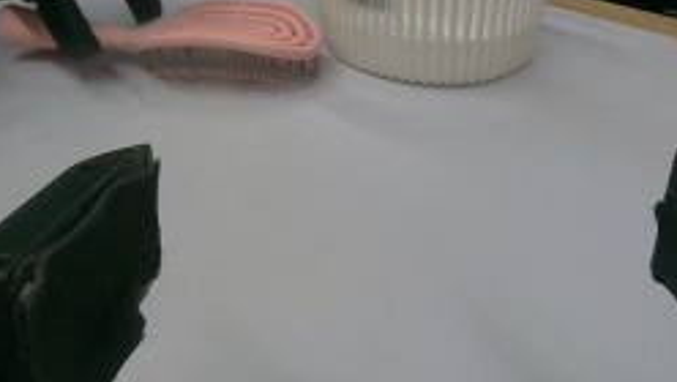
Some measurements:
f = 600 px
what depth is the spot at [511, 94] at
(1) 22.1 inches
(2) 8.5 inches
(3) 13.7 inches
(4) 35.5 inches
3
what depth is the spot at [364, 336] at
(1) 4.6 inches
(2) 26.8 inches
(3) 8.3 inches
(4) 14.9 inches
3
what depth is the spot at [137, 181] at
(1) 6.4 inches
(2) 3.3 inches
2
